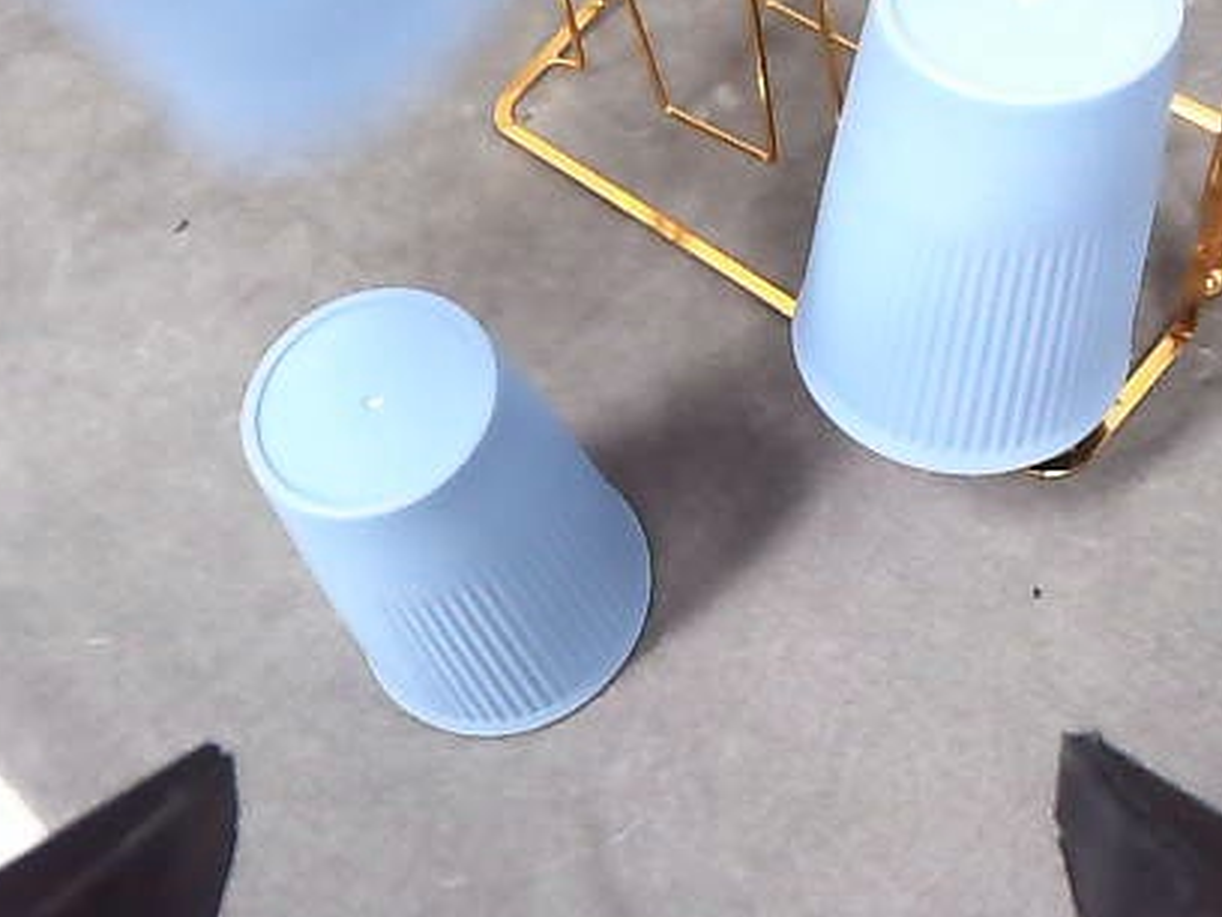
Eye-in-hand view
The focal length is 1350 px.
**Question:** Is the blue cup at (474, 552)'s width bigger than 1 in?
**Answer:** yes

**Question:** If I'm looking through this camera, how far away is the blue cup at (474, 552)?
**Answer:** 291 mm.

